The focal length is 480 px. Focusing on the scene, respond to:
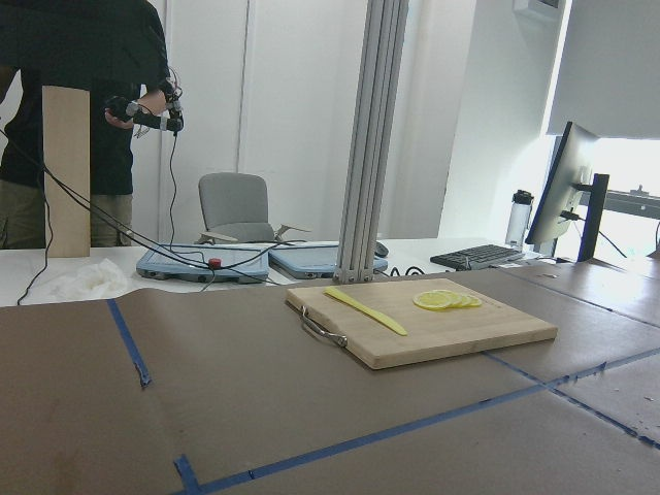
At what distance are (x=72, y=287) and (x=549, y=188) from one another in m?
1.096

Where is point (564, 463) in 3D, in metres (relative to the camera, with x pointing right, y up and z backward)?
(0.200, -0.183, -0.409)

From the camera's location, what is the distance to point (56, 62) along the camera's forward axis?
1.060 m

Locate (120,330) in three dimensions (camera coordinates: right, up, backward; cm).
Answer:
(-25.0, -9.5, -57.0)

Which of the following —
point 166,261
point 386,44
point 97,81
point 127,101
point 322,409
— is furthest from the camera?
point 127,101

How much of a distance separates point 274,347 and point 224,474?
225 millimetres

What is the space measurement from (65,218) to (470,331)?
97.4cm

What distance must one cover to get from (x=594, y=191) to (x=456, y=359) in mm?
1018

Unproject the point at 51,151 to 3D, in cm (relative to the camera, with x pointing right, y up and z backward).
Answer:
(-63.9, 22.7, -109.4)

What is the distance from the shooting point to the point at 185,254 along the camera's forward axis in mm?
1190

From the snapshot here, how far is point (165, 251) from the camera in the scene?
1.206 meters

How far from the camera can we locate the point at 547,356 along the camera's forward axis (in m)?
0.633

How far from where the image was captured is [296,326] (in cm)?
63.8

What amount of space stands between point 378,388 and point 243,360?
0.493ft

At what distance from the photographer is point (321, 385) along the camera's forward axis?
19.44 inches

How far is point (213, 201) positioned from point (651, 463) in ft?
6.666

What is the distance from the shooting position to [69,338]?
1.757ft

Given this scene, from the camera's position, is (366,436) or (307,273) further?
(307,273)

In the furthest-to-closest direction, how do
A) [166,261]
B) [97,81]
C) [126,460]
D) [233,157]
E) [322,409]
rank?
[233,157] → [97,81] → [166,261] → [322,409] → [126,460]

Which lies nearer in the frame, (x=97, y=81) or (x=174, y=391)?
(x=174, y=391)

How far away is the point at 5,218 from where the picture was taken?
55.46 inches

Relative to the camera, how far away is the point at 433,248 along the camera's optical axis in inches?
67.96

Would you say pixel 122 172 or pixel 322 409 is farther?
pixel 122 172
